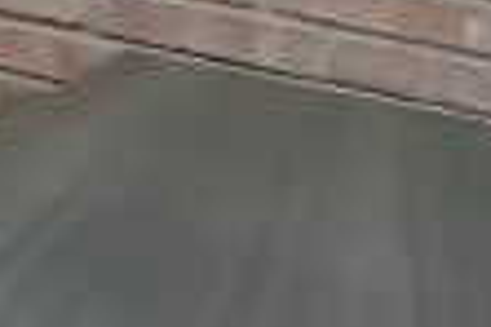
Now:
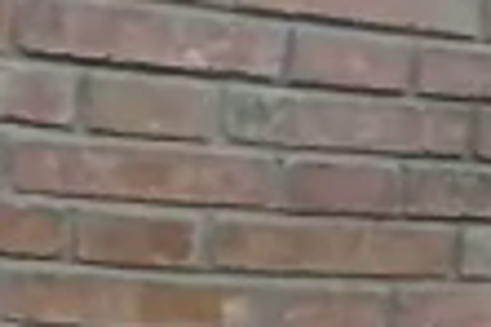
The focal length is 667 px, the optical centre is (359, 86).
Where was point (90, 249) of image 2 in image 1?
out of view
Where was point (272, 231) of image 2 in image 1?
out of view
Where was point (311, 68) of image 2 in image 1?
out of view
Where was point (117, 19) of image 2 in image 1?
out of view
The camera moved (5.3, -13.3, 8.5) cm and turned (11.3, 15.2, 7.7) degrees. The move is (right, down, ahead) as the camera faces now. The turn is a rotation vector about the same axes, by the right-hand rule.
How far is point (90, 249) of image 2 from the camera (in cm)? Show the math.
Match in image 1: out of view, so can't triangulate
Depth ≈ 55.5 cm
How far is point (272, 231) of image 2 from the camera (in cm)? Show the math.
Match in image 1: out of view, so can't triangulate
Depth ≈ 59.7 cm
